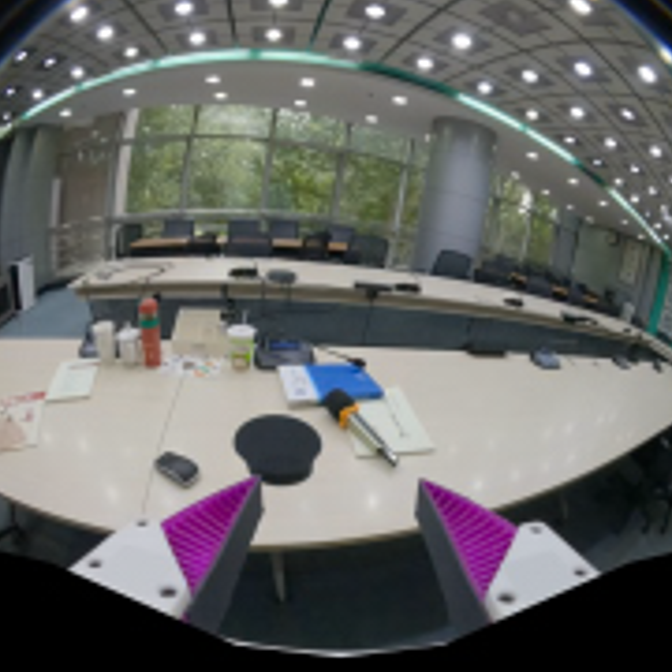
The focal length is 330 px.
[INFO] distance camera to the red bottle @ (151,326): 3.0ft
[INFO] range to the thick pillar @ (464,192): 13.0ft
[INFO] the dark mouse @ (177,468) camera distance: 1.9ft
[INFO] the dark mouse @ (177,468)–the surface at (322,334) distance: 6.8ft
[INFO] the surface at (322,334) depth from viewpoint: 8.6ft
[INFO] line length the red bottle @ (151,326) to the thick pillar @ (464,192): 14.1ft
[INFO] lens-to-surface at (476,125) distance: 11.7ft
